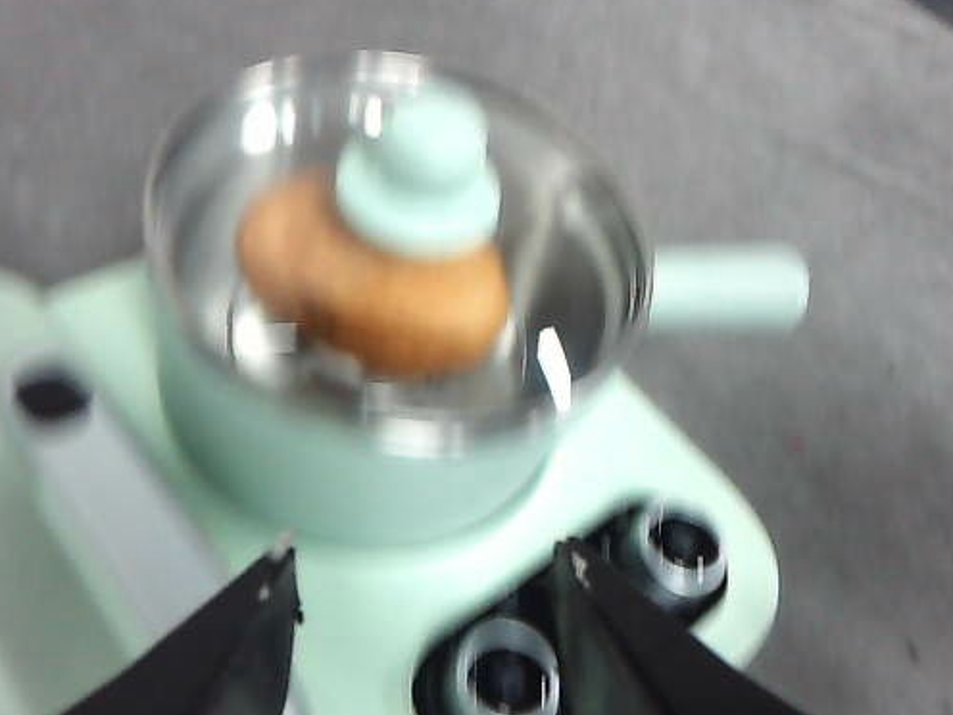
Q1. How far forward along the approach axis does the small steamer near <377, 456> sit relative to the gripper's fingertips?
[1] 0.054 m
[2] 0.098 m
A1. [2] 0.098 m

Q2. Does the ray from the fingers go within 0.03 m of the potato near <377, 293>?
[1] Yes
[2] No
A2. [1] Yes

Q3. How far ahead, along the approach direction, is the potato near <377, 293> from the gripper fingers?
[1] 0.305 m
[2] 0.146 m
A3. [2] 0.146 m

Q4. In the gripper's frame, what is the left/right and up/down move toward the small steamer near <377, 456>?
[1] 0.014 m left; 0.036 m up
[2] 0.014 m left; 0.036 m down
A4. [2] 0.014 m left; 0.036 m down

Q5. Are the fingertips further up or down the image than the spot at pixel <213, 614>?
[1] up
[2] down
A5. [1] up

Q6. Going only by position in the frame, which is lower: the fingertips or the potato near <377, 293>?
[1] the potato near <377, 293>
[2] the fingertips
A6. [2] the fingertips

